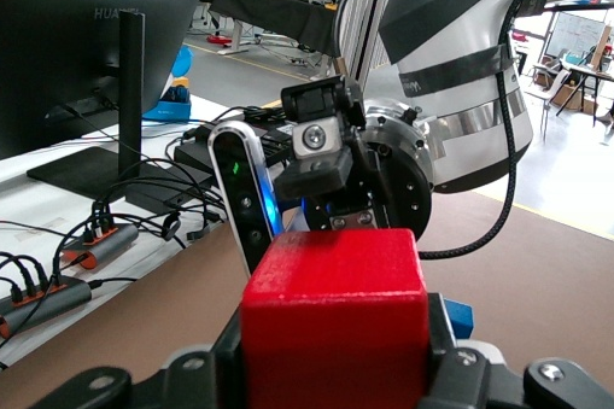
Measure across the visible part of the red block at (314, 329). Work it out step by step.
Real span ≈ 4.9 cm
Edges: (241, 333), (427, 325)
Span in pixels = sqrt((427 - 241)^2 + (333 - 325)^2) = 186 px
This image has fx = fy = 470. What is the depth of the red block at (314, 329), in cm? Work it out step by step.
Distance from the camera = focal length * real span / span in pixels = 470 * 4.9 / 186 = 12.4 cm
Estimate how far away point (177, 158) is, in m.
1.08
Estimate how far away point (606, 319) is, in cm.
88.9
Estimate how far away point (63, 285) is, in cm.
62.9
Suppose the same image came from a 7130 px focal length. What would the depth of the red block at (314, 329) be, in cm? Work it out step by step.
Distance from the camera = focal length * real span / span in pixels = 7130 * 4.9 / 186 = 187.8 cm
